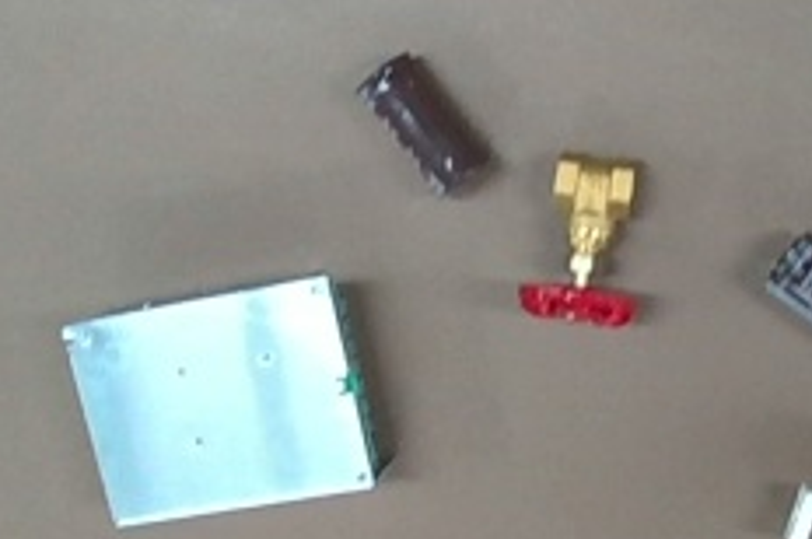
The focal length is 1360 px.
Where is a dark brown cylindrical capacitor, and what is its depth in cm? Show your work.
Position in the image: (400, 89)
Edge pixels: (383, 69), (472, 181)
Size in pixels = √((472 - 383)² + (181 - 69)²) = 143 px
Actual size ≈ 6.2 cm
Depth = focal length · actual size / size in pixels = 1360 · 6.2 / 143 = 59.0 cm
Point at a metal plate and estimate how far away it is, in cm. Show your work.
Position in the image: (222, 400)
Edge pixels: (88, 428), (363, 378)
Size in pixels = √((363 - 88)² + (428 - 378)²) = 280 px
Actual size ≈ 13.4 cm
Depth = focal length · actual size / size in pixels = 1360 · 13.4 / 280 = 65.1 cm
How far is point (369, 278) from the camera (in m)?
0.64
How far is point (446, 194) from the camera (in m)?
0.62
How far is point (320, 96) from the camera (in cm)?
62.3
